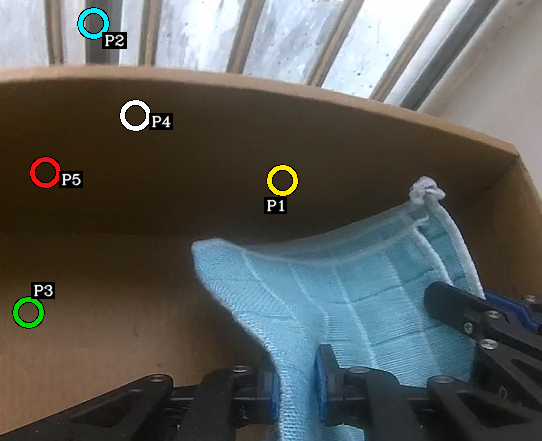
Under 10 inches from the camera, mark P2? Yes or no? No
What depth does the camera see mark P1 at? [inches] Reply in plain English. Mark P1 is at a depth of 6.8 inches.
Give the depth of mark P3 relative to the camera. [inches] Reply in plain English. Mark P3 is at a depth of 5.7 inches.
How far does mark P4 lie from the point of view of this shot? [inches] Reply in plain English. Along the camera's viewing axis, mark P4 is 5.0 inches out.
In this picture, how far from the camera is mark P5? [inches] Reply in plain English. The picture puts mark P5 at a depth of 5.6 inches.
